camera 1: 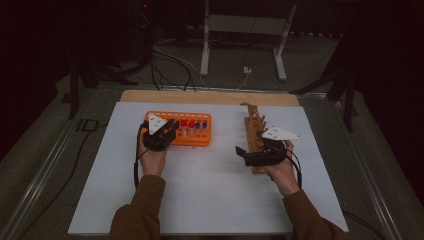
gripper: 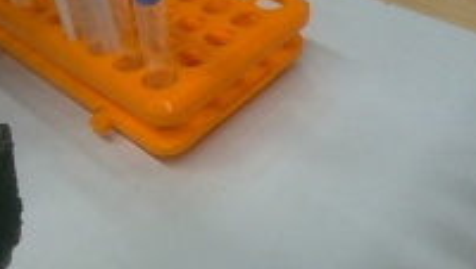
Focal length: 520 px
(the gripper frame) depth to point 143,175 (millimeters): 276
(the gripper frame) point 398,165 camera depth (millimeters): 274
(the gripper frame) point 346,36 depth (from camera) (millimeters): 354
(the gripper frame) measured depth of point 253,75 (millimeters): 298
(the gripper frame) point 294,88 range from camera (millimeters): 319
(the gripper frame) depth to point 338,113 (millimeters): 303
